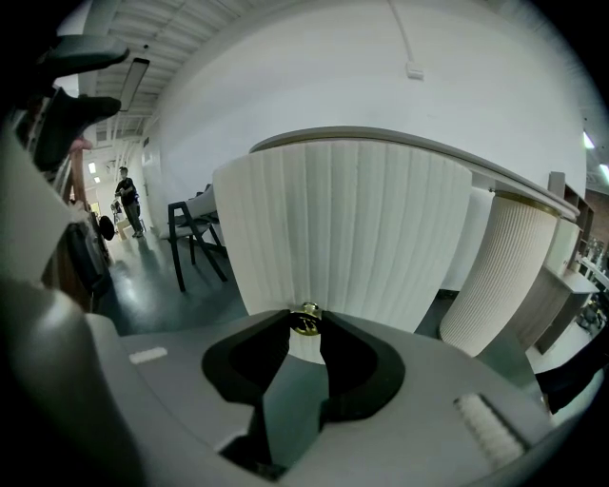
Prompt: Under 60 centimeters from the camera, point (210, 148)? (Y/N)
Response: N.

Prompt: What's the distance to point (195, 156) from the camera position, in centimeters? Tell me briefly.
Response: 105.9 centimeters, roughly.

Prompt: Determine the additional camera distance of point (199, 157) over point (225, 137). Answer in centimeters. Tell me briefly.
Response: by 16.3 centimeters

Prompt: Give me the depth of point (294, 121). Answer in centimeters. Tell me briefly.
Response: About 69.5 centimeters.

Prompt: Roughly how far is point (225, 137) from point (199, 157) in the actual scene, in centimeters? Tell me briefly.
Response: Estimated: 42.1 centimeters.

